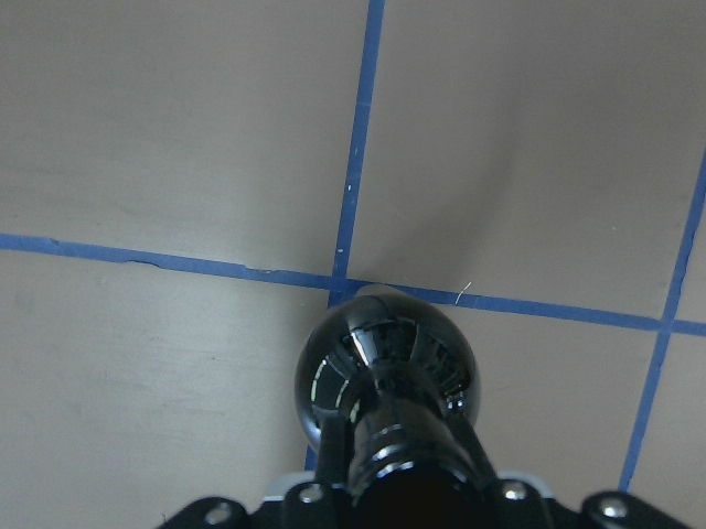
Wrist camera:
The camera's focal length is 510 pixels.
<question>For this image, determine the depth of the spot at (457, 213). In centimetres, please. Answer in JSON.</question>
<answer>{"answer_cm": 35.0}</answer>
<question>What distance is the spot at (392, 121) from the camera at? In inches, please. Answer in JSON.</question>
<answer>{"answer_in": 13.3}</answer>
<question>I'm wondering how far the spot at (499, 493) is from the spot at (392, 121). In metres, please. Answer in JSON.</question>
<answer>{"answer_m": 0.267}</answer>
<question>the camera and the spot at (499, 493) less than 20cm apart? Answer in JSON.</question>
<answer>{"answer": true}</answer>
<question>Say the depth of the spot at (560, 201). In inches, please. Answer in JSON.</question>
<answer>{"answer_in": 13.9}</answer>
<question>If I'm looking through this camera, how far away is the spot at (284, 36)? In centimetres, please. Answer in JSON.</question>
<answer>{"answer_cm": 32.5}</answer>
